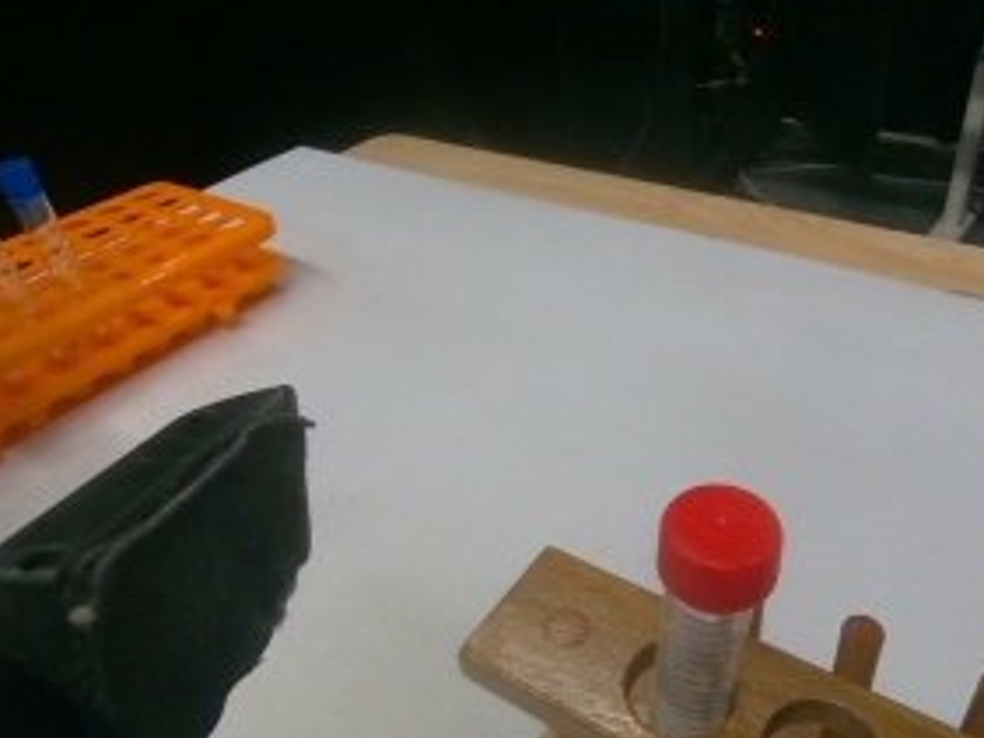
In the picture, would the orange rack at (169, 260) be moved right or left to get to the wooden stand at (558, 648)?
right

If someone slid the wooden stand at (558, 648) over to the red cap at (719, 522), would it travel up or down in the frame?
up

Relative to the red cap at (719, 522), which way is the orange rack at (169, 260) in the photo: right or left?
left

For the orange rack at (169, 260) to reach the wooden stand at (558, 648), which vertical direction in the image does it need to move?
down

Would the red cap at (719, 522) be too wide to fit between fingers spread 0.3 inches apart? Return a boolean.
True

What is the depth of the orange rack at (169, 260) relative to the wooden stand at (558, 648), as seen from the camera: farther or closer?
farther

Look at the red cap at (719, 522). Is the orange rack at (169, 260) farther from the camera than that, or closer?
farther

